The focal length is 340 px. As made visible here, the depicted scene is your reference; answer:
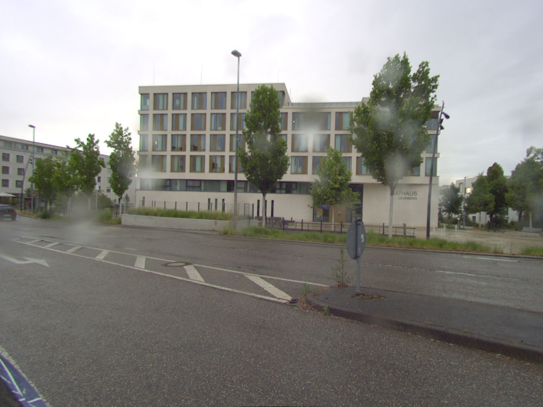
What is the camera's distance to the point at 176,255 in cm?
1054

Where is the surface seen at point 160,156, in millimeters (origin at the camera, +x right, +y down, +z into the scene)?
(-17965, -7384, 55133)

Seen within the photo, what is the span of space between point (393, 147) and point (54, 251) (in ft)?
43.9

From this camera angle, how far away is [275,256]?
34.0 feet

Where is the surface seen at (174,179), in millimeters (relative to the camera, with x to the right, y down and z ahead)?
(-15584, -3806, 54476)

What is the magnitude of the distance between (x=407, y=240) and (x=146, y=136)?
169 feet

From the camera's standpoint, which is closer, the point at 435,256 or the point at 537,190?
the point at 435,256

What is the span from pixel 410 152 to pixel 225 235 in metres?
9.67

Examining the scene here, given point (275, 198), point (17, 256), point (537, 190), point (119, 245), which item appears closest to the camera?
point (17, 256)

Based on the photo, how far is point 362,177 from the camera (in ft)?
163

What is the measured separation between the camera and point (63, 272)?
793cm

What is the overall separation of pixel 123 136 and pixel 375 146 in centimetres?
1975

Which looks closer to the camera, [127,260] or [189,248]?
[127,260]

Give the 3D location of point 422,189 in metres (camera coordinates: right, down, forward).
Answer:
(21.95, -2.06, 48.85)

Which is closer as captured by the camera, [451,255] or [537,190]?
[451,255]

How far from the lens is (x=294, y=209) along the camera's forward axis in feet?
174

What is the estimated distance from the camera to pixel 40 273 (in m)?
7.68

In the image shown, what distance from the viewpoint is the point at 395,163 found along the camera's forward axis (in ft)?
48.8

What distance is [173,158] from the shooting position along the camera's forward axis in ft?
181

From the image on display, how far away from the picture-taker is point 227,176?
2091 inches

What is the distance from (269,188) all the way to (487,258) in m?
11.0

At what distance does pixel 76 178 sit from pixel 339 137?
115ft

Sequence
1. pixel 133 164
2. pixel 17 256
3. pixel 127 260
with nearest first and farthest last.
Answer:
pixel 127 260 < pixel 17 256 < pixel 133 164
